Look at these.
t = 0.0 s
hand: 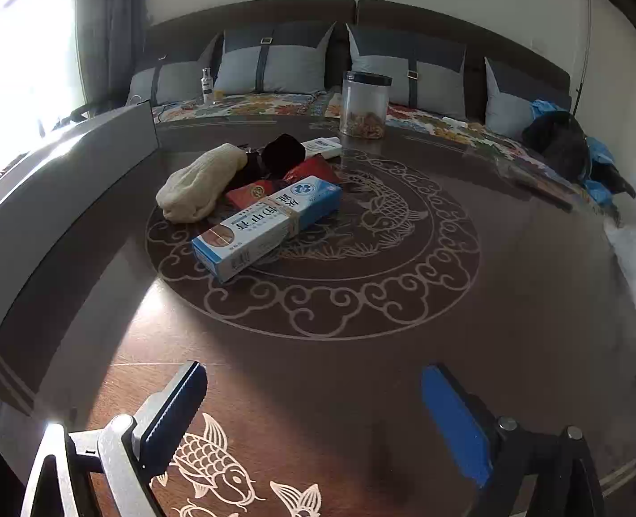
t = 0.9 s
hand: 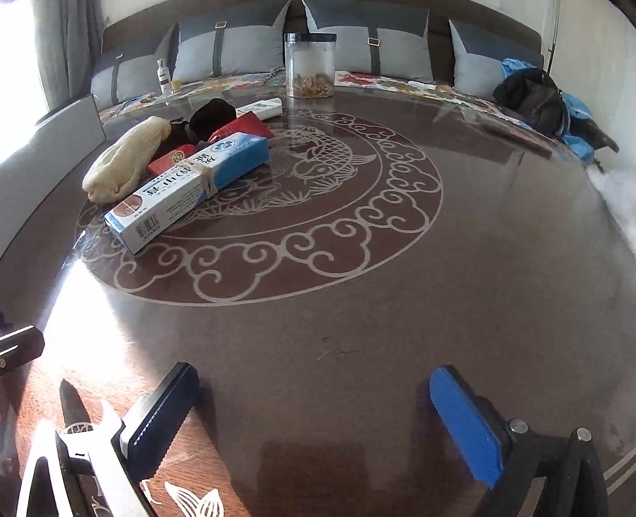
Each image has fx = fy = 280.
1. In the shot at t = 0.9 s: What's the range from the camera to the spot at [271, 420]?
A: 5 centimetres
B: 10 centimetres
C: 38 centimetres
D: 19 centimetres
B
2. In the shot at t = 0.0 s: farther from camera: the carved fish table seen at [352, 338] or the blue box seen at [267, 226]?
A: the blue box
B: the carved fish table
A
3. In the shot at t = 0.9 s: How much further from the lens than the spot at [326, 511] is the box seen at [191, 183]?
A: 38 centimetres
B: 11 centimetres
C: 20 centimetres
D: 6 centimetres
B
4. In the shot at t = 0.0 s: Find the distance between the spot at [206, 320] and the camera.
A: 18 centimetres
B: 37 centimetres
A
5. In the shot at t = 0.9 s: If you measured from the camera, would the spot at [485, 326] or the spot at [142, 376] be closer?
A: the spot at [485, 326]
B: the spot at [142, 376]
B
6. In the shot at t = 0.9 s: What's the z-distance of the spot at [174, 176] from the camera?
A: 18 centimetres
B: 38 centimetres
A
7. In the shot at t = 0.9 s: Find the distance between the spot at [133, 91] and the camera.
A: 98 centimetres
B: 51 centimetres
A
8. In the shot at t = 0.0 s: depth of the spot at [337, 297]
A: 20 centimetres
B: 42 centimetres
A
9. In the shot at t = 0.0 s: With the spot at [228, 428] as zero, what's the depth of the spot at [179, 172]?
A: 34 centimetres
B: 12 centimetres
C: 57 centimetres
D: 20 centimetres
B
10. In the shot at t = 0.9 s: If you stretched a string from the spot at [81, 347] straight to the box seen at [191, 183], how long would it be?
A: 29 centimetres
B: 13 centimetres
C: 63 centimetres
B
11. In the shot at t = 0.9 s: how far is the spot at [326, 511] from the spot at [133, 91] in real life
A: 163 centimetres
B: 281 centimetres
A
